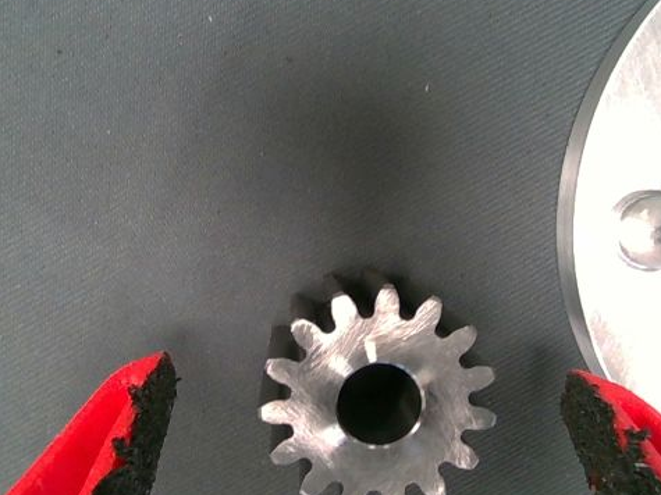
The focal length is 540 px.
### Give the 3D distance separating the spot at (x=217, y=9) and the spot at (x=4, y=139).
Around 0.051 m.

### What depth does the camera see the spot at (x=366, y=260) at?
Around 0.117 m.

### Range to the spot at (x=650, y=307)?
Around 0.115 m.

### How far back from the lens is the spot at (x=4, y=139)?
Around 0.109 m.

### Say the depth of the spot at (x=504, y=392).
Around 0.121 m.

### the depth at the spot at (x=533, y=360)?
Around 0.121 m.

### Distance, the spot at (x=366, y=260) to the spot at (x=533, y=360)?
Around 0.044 m.

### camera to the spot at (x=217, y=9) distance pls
Around 0.110 m.

